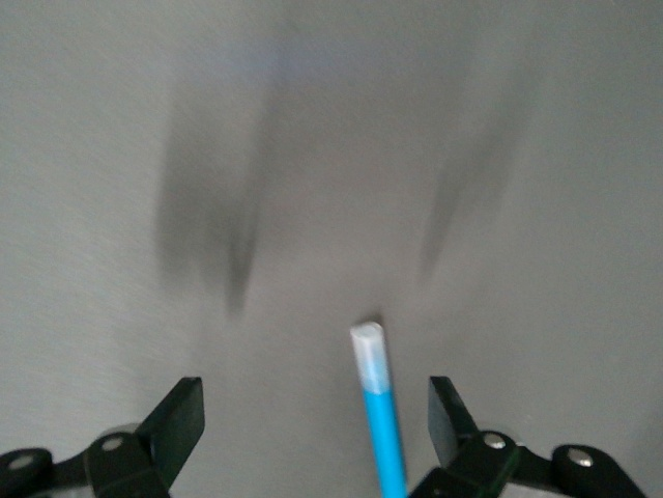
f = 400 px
Check whether the camera can see a blue marker. Answer yes or no.
Answer:
yes
Which is closer: the spot at pixel column 51, row 187, the spot at pixel column 615, row 232?
Answer:
Going with the spot at pixel column 51, row 187.
